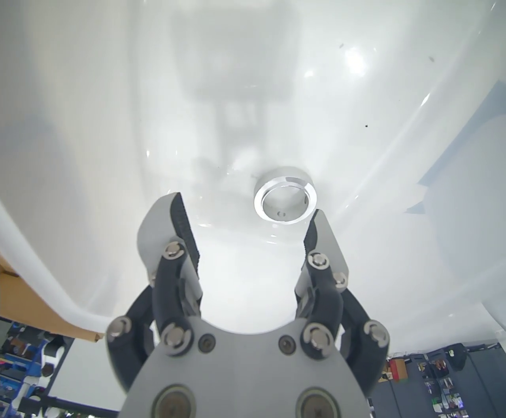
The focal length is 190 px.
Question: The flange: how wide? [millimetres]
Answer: 47

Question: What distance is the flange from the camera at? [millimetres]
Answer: 155

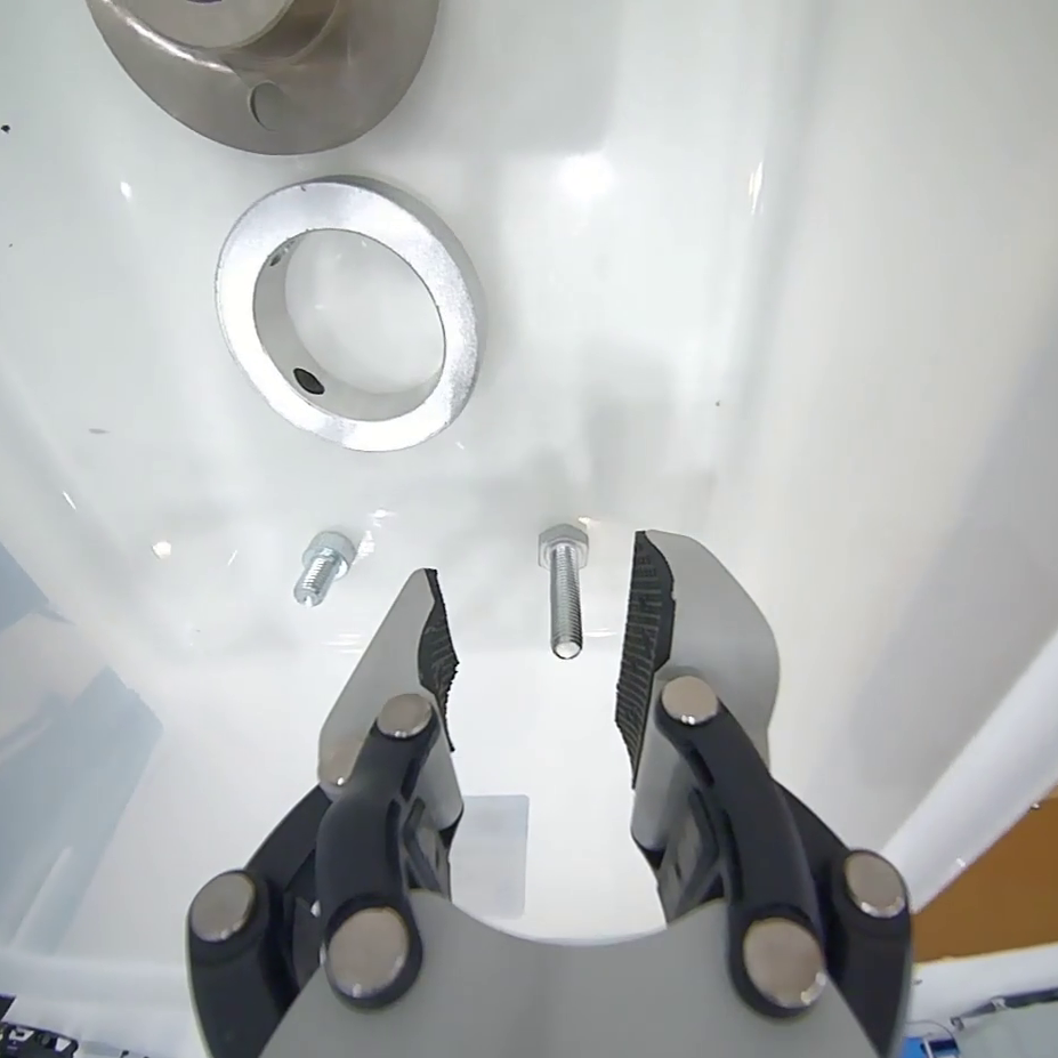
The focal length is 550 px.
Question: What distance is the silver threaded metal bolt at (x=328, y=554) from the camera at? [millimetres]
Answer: 153

